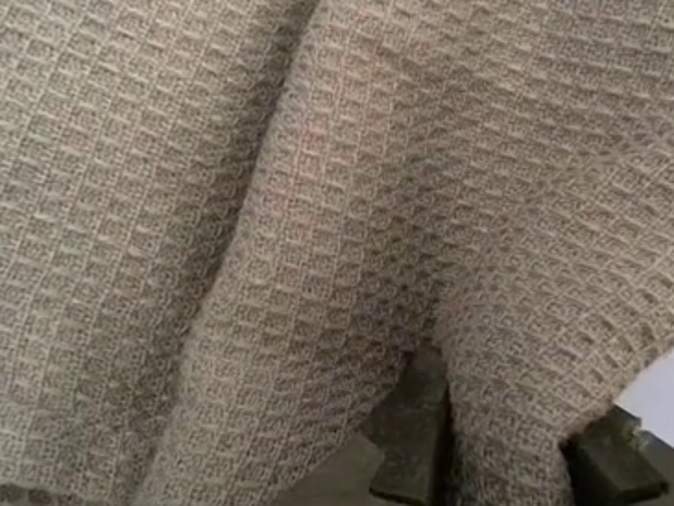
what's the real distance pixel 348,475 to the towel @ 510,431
The segment joining pixel 348,475 and the towel @ 510,431 has a length of 0.03 metres.
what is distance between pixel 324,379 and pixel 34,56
Taking depth into account, pixel 324,379 and pixel 34,56 are 0.07 metres apart.
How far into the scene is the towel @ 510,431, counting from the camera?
Along the camera's viewing axis, the towel @ 510,431 is 0.08 metres out.
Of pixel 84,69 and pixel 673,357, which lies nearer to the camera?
Between pixel 84,69 and pixel 673,357, the one that comes first in depth is pixel 84,69.
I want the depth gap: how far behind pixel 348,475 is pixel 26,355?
Pixel 26,355 is farther from the camera than pixel 348,475 by 0.05 metres.
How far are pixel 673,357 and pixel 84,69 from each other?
From pixel 673,357 to pixel 84,69 it is 0.14 metres.
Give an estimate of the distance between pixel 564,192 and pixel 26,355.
Going straight from pixel 564,192 to pixel 26,355 covers 0.10 metres.
